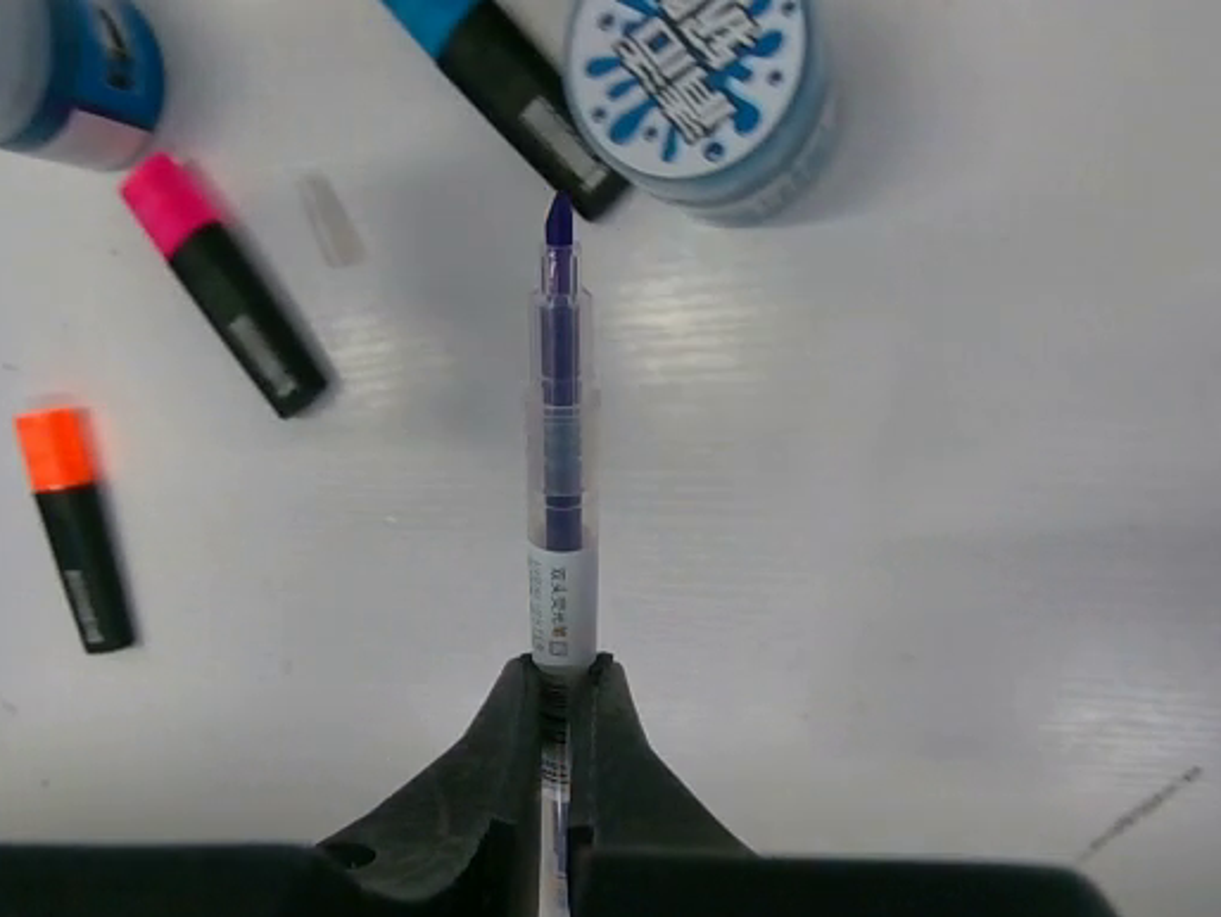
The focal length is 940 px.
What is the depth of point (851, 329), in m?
0.293
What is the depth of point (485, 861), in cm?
7.3
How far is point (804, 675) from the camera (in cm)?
32.1
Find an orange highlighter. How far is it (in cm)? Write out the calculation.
Pixel: (55, 440)
Endpoints: (47, 411), (108, 653)
Span in pixels = √((108 − 47)² + (653 − 411)²) = 250 px
True span ≈ 10.4 cm
Depth = focal length × true span ÷ span in pixels = 940 × 10.4 ÷ 250 = 39.1 cm
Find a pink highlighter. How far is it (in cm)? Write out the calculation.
Pixel: (167, 200)
Endpoints: (144, 165), (307, 404)
Span in pixels = √((307 − 144)² + (404 − 165)²) = 289 px
True span ≈ 10.6 cm
Depth = focal length × true span ÷ span in pixels = 940 × 10.6 ÷ 289 = 34.5 cm
